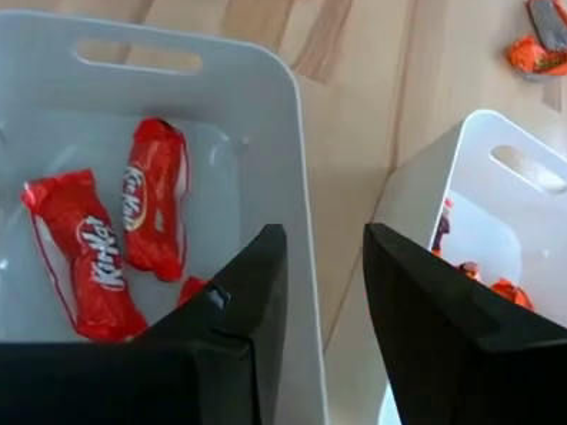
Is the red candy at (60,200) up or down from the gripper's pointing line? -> down
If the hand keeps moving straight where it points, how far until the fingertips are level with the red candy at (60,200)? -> around 105 mm
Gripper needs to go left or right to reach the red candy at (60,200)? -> left
